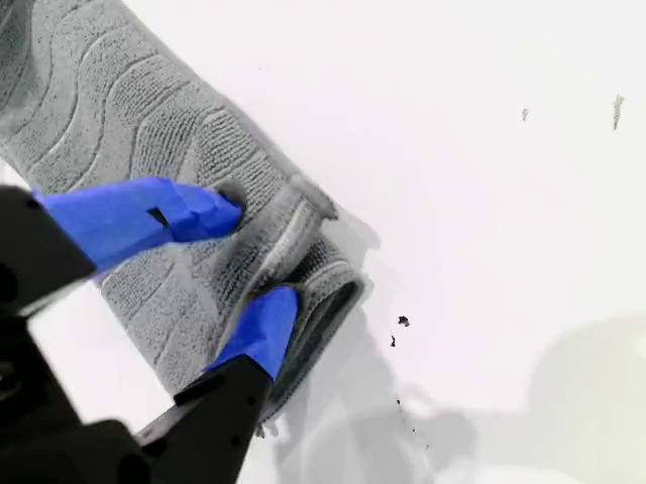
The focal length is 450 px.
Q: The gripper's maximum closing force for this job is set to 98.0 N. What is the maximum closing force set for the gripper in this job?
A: 98.0 N
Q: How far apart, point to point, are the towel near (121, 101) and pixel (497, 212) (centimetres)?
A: 14.2 cm
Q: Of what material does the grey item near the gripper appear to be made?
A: It appears to be made of a soft, textured fabric resembling terry cloth.
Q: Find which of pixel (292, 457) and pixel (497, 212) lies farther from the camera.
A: pixel (292, 457)
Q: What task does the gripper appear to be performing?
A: The gripper appears to be grasping or folding a grey towel on a white surface.
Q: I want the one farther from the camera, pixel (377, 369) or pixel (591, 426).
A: pixel (377, 369)
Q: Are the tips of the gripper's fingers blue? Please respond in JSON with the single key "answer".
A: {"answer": "yes"}
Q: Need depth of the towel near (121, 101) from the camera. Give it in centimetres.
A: 17.5 cm
